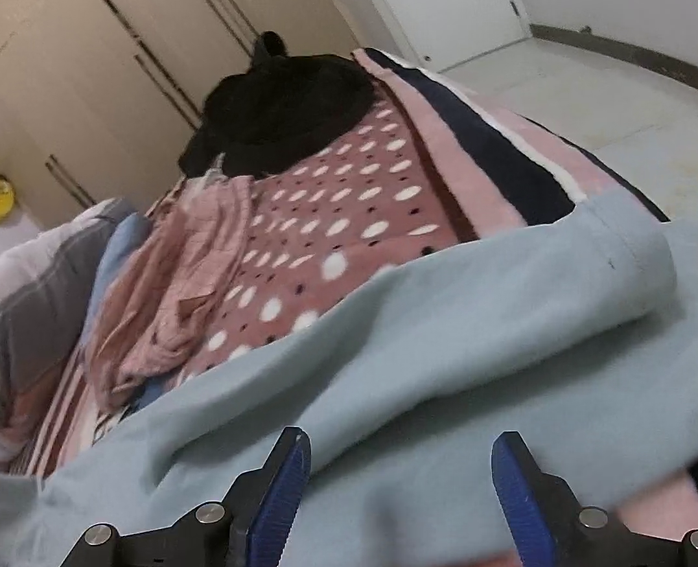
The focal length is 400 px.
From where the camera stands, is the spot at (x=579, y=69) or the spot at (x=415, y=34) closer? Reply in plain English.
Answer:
Closer: the spot at (x=579, y=69)
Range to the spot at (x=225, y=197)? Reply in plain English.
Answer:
The spot at (x=225, y=197) sits about 46.3 centimetres away.
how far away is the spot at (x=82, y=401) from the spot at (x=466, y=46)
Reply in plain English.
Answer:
Somewhere around 268.0 centimetres.
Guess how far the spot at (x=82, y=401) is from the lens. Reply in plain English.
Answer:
The camera is 47.1 centimetres from the spot at (x=82, y=401).
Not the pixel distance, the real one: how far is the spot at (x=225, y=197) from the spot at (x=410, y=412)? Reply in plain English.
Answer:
Best guess: 39.2 centimetres.
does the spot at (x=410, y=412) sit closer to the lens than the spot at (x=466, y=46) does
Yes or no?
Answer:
Yes
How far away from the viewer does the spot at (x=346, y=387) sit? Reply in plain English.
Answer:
About 15.9 centimetres.
